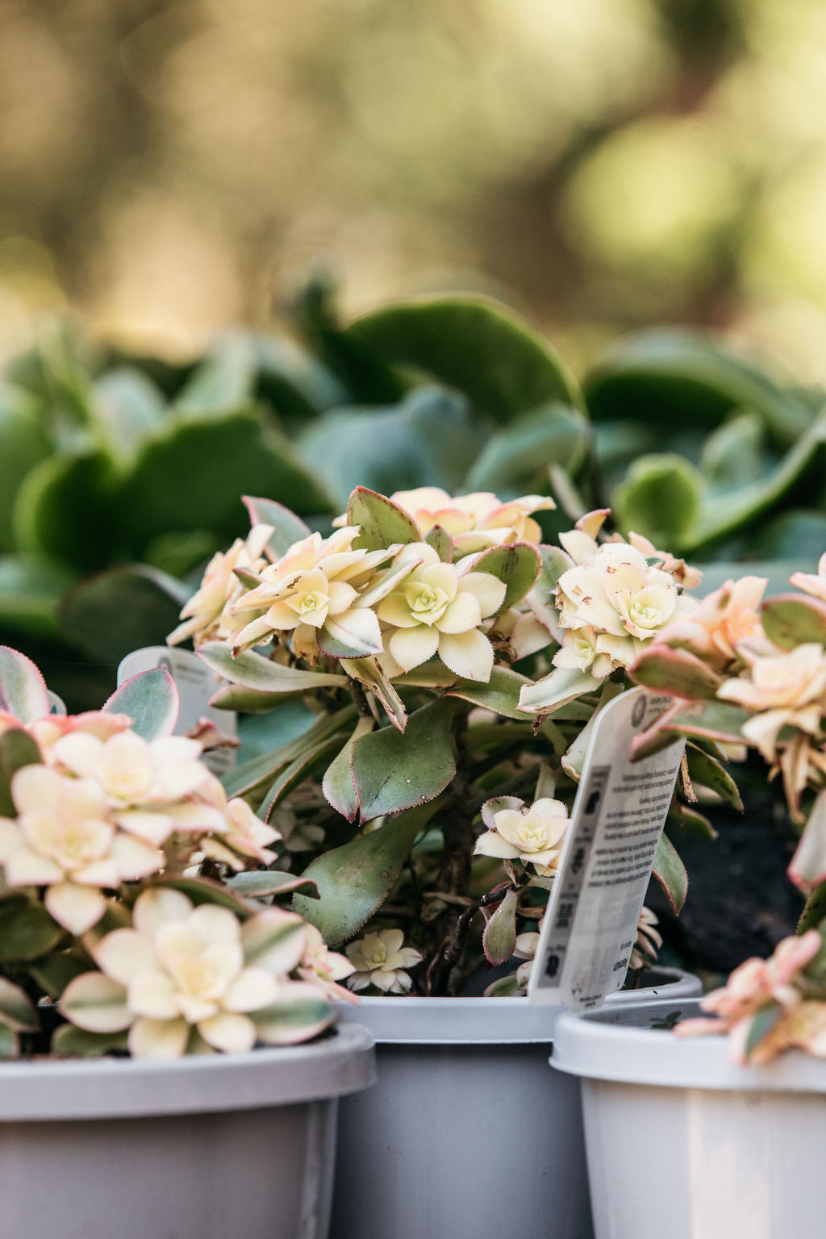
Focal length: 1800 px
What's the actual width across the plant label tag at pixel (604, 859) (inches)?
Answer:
Around 1.0 in.
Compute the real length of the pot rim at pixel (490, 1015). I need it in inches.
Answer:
Around 4.1 in.
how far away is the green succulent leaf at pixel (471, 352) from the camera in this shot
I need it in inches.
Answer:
Around 33.3 in.
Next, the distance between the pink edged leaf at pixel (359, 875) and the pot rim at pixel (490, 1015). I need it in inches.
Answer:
Around 2.5 in.
